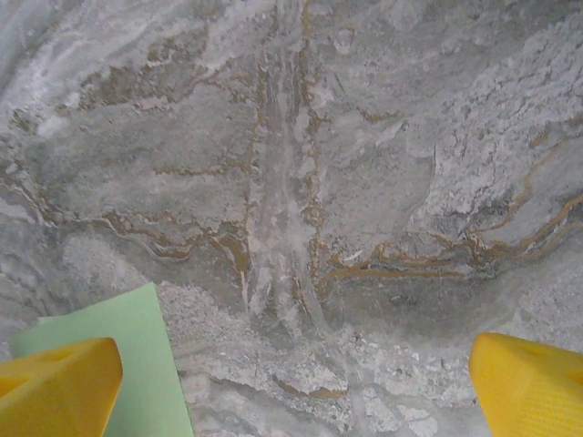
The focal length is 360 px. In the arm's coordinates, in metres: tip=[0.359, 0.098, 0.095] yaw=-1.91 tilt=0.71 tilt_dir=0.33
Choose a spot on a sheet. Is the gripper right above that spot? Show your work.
Sheet: pixel (144, 353)
Where the gripper would land: (375, 309)
Offset right in the image ≈ -0.146 m
Offset up in the image ≈ -0.036 m
Image right, in the arm's axes = (cos(yaw), sin(yaw)) = (cos(-1.91), sin(-1.91)) = (-0.333, -0.943)
Image up, in the arm's axes = (-sin(yaw), cos(yaw)) = (0.943, -0.333)
Move = offset right · image right + offset up · image up = -0.146 · (-0.333, -0.943) + (-0.036) · (0.943, -0.333) = (0.015, 0.150) m
Goal = tip + move = (0.359, 0.098) + (0.015, 0.150) = (0.374, 0.248) m
Length of the move = √(0.015² + 0.150²) = 0.151 m
Lined up (within 0.02 m)? 0.151 ≥ 0.02, so no
